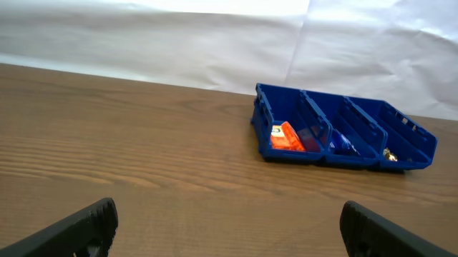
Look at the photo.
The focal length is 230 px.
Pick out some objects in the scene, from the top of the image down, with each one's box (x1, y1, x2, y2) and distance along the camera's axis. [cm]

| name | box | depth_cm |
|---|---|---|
| blue plastic storage bin | [251, 84, 437, 169] | 38.0 |
| orange snack packet | [271, 121, 306, 151] | 43.0 |
| blue snack packet | [330, 129, 360, 156] | 41.6 |
| gold wrapped candy | [383, 148, 398, 161] | 43.9 |

